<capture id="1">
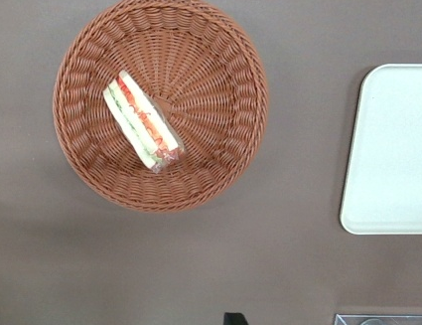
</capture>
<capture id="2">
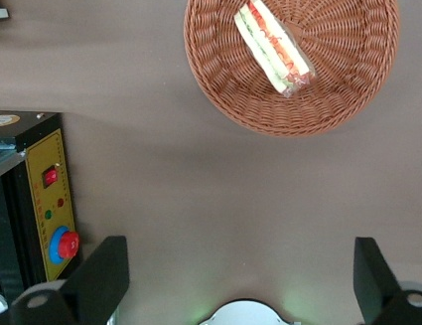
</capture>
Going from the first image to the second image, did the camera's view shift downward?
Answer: yes
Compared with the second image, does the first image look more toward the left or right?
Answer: right
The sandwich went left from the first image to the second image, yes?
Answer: no
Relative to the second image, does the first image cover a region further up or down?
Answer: up
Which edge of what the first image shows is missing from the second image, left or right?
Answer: right
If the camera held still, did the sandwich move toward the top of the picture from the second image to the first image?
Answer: no
